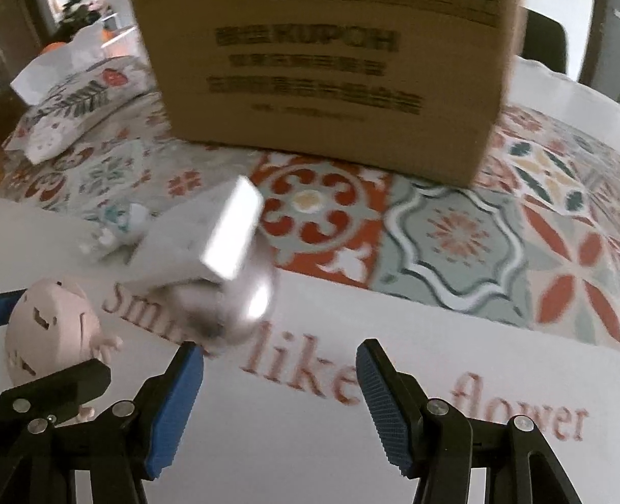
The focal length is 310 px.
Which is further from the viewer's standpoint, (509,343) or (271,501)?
(509,343)

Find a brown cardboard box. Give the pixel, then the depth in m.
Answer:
[325, 53], 0.141 m

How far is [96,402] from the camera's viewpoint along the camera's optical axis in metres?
0.117

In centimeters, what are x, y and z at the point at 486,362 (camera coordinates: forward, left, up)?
(12.4, -8.4, -5.0)

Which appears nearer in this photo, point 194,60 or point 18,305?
point 18,305

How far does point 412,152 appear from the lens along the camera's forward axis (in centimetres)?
17.6

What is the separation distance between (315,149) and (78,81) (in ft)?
1.036

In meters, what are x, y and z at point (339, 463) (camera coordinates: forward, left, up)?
(0.104, -0.014, -0.083)

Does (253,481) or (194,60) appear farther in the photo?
(194,60)

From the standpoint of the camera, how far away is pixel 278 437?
0.365 feet

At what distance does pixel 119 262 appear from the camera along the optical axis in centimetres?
16.8

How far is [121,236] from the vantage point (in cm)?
15.8

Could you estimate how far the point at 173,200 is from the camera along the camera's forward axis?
0.198 meters

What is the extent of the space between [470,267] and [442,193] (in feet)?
0.187

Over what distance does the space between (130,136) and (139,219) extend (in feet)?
0.541

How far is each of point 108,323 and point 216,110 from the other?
15.6cm

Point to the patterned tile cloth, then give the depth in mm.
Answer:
(452, 231), 170 mm

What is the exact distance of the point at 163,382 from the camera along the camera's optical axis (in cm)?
7.8

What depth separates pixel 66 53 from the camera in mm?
231
